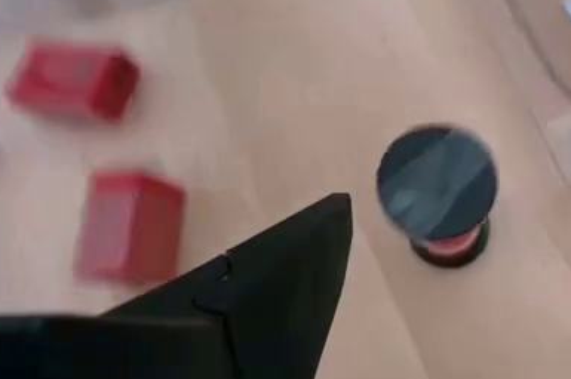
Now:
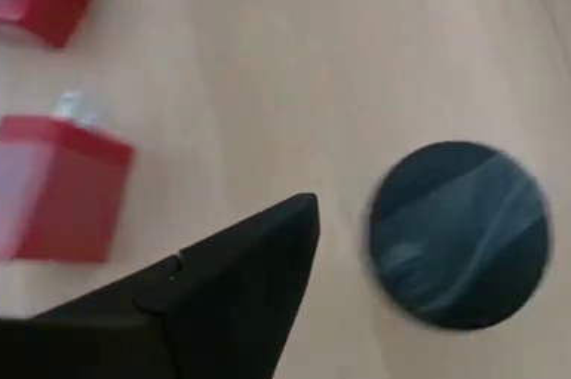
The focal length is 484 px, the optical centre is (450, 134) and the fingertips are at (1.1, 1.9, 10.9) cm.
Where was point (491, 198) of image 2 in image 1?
[453, 156]
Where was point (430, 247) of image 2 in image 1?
[419, 193]
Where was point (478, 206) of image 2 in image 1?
[446, 163]
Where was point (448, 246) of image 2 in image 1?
[430, 191]
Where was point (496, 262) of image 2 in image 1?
[462, 195]
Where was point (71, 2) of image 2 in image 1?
[121, 88]
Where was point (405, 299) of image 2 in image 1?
[408, 227]
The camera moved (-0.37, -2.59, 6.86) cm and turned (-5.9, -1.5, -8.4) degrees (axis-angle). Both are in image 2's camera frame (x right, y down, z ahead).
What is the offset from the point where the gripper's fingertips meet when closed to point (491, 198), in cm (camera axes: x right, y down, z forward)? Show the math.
In image 1: (453, 156)
Lens distortion: small
Without the rotation = (453, 156) rotated by (5.9, 1.5, 8.4) degrees = (466, 107)
Disparity in y = 107 − 198 = -91 px
Pixels from centre = 107 − 134 = -27 px
Depth = (focal length × move down − pixels from centre × move ahead) ÷ disparity = (484 × (-2.59) − (-27) × 6.86) ÷ (-91) = (-1253.56 − (-185.22)) ÷ (-91) = -1068.34 ÷ (-91) = 11.7 cm
Right of the camera = (x − centre x) × depth ÷ focal length = (491 − 450) × 11.7 ÷ 484 = 1.0 cm
Down from the camera = (y − centre y) × depth ÷ focal length = (198 − 134) × 11.7 ÷ 484 = 1.5 cm
From the fingertips = (right, down, depth) − fingertips = (1.0, 1.5, 11.7) − (1.1, 1.9, 10.9) = (-0.1, -0.4, 0.8) cm
Between the fingers? maybe
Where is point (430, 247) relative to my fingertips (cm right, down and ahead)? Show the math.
In image 1: (419, 193)
Lens distortion: small
Without the rotation = (419, 193) rotated by (5.9, 1.5, 8.4) degrees = (427, 139)
Disparity in y = 139 − 247 = -108 px
Pixels from centre = 139 − 134 = 5 px
Depth = (focal length × move down − pixels from centre × move ahead) ÷ disparity = (484 × (-2.59) − 5 × 6.86) ÷ (-108) = (-1253.56 − 34.3) ÷ (-108) = -1287.86 ÷ (-108) = 11.9 cm
Right of the camera = (x − centre x) × depth ÷ focal length = (430 − 450) × 11.9 ÷ 484 = -0.5 cm
Down from the camera = (y − centre y) × depth ÷ focal length = (247 − 134) × 11.9 ÷ 484 = 2.8 cm
From the fingertips = (right, down, depth) − fingertips = (-0.5, 2.8, 11.9) − (1.1, 1.9, 10.9) = (-1.6, 0.9, 1.0) cm
Between the fingers? maybe
